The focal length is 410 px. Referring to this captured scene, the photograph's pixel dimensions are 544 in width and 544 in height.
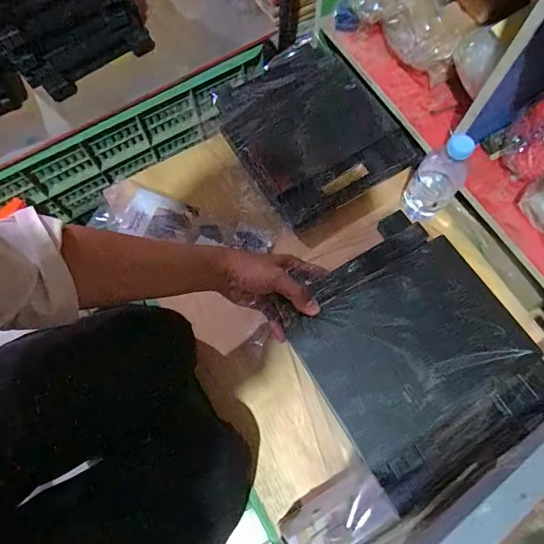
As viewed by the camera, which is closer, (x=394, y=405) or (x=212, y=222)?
(x=394, y=405)

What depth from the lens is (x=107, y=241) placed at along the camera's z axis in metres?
0.379

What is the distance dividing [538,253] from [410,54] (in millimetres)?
310

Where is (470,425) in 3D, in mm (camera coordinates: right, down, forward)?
(189, 146, 394)

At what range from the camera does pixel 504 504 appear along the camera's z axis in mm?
304

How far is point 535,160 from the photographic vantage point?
497 mm

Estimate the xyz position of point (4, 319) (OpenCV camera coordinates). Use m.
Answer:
(-0.206, 0.036, 0.319)

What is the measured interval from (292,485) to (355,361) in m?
0.170

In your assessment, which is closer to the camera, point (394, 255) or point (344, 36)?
point (394, 255)

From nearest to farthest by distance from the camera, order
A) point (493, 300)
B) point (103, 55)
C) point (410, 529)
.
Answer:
1. point (410, 529)
2. point (493, 300)
3. point (103, 55)

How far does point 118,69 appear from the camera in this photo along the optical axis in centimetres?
66.0

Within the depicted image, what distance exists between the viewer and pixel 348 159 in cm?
57.5

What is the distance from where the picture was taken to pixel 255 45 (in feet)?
2.234

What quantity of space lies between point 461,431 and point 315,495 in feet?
0.589

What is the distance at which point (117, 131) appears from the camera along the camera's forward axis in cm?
67.6

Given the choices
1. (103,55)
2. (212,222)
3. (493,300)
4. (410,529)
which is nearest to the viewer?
(410,529)

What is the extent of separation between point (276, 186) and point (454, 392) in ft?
1.099

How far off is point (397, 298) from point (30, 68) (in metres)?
0.614

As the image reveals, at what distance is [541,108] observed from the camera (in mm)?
487

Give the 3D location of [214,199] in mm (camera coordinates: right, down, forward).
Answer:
(-81, -101, 579)

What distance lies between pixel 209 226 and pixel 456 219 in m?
0.341

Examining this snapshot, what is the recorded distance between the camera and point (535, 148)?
48.9cm
